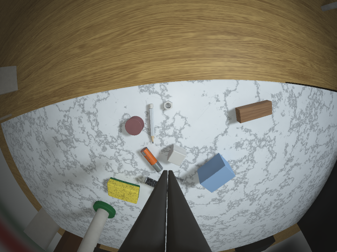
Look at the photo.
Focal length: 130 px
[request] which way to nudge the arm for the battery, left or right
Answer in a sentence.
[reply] I'd say left.
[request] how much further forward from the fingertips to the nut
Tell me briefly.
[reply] 13.7 centimetres ahead.
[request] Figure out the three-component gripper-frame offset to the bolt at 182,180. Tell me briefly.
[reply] 3.3 centimetres right, 13.1 centimetres down and 13.7 centimetres forward.
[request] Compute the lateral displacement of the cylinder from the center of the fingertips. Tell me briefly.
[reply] Roughly 6.8 centimetres left.
